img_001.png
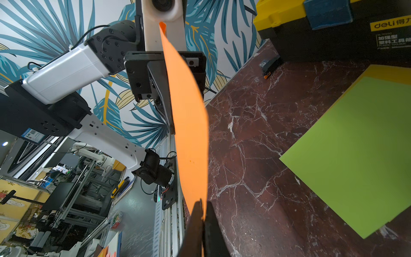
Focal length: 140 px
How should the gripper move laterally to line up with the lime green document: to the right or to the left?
right

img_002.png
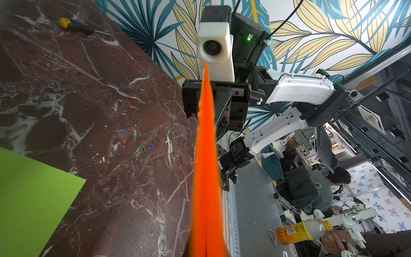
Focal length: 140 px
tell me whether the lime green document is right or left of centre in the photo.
left

